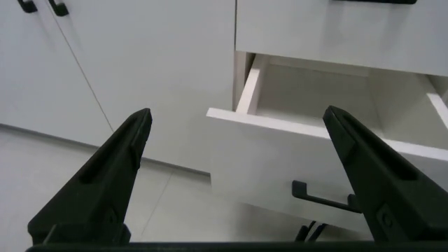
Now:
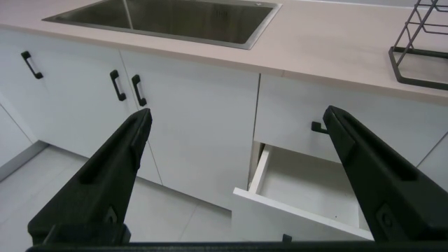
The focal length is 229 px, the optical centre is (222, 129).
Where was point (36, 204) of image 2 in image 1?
out of view
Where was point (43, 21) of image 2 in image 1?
out of view
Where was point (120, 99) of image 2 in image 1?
[27, 11]
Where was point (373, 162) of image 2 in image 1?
on the gripper
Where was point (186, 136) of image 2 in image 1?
[138, 63]
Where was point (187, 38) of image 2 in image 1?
out of view
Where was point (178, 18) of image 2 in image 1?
out of view
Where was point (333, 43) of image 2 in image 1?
out of view
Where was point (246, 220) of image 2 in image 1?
[233, 162]
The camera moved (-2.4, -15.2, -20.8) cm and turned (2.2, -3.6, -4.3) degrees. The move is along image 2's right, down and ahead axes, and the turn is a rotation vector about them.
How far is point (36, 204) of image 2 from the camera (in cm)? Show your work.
In image 1: out of view, so can't triangulate
Estimated depth ≈ 101.1 cm
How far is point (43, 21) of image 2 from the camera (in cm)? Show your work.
In image 1: out of view, so can't triangulate
Estimated depth ≈ 69.2 cm
